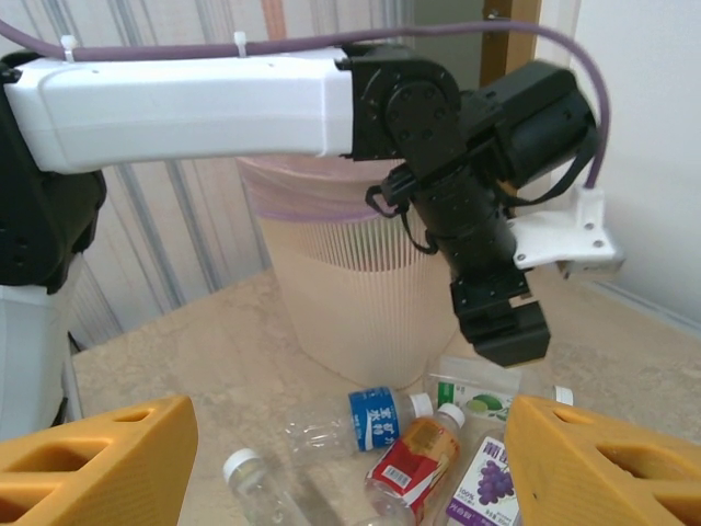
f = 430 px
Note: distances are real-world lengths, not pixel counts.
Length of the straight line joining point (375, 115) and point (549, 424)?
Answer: 8.0 inches.
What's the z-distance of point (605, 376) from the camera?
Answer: 21.0 inches.
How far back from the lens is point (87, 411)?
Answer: 22.5 inches.
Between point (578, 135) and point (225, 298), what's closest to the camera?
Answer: Point (578, 135).
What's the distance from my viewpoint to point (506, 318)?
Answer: 13.3 inches.
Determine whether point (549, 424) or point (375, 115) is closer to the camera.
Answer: Point (549, 424).
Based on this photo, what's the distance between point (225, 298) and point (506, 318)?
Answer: 20.9 inches.
